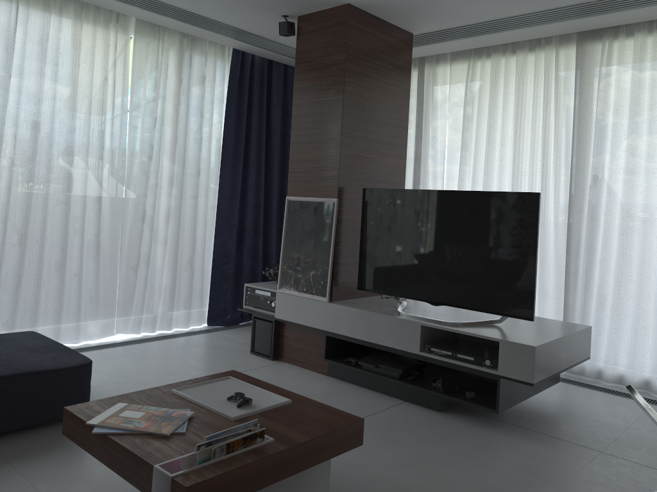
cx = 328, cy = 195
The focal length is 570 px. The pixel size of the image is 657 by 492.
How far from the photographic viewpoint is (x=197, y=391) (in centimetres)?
236

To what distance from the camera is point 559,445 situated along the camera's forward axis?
2.88 metres

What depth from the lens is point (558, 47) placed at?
4.40 m

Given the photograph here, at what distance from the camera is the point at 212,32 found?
4.72 m

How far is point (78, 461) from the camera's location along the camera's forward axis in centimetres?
241

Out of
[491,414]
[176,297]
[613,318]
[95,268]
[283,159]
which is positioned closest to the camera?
[491,414]

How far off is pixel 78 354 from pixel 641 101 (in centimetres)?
395

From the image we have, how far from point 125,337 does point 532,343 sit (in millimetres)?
3166

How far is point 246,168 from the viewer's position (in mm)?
5410

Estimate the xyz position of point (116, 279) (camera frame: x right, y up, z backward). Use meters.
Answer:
(-1.67, -0.67, -4.47)

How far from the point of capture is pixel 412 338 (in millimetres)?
3337

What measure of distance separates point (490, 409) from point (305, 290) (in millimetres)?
1483

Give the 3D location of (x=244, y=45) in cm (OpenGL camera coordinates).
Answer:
(-75, 135, -508)

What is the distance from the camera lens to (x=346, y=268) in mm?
3951

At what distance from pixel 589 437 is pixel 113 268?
3474 mm

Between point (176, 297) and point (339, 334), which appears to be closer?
point (339, 334)

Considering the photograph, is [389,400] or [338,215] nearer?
[389,400]

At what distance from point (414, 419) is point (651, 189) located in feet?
7.56

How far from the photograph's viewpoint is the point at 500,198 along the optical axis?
127 inches

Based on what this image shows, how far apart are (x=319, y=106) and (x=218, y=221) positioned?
173 cm

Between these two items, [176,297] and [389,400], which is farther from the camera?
[176,297]

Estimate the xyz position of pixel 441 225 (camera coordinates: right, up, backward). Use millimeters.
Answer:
(695, -182, -3480)

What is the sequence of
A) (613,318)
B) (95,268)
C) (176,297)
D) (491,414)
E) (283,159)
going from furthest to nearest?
(283,159) → (176,297) → (95,268) → (613,318) → (491,414)
